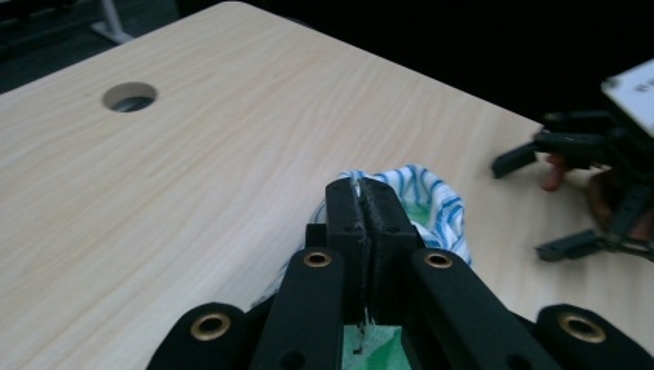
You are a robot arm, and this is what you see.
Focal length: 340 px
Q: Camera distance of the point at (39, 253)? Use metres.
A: 0.22m
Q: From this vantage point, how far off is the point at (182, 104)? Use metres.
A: 0.33m
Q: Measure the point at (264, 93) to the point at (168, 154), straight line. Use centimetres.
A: 12cm
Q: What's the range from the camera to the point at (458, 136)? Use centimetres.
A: 36cm
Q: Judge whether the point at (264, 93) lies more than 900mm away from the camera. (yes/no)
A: no
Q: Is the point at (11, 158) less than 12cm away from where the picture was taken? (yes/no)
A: no
